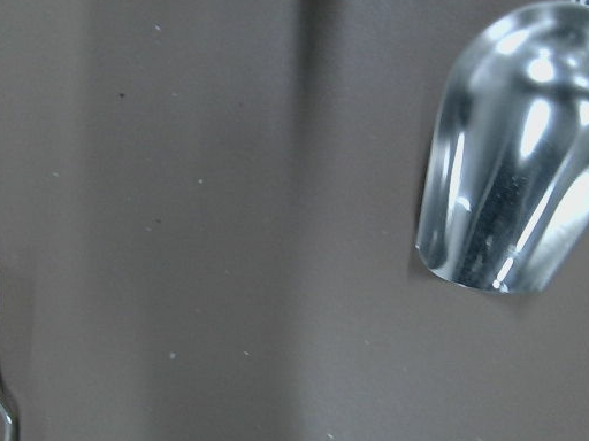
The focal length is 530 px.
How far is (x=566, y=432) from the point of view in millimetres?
297

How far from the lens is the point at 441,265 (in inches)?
11.44

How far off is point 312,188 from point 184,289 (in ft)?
0.312

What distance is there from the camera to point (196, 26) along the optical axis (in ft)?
1.019

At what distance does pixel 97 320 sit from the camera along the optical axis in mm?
313

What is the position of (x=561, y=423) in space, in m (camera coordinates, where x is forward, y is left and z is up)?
(0.297, -0.153, -0.116)

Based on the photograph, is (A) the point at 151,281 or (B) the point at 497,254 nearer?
(B) the point at 497,254

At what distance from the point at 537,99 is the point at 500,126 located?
0.022 meters

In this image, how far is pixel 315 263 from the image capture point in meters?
0.306

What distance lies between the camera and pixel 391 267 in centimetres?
30.3

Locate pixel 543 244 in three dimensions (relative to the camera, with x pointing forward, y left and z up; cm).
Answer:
(28.2, -13.3, -1.3)

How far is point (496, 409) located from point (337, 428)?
92 mm

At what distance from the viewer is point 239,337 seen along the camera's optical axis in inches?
12.15

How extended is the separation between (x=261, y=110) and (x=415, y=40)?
0.095 metres

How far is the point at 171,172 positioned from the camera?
0.311 meters

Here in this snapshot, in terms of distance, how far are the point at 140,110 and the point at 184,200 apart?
5.8cm

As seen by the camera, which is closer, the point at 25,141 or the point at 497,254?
the point at 497,254

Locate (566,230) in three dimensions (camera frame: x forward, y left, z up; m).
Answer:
(0.283, -0.145, -0.005)

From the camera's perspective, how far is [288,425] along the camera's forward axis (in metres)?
0.307

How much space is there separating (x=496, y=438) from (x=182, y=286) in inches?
7.92
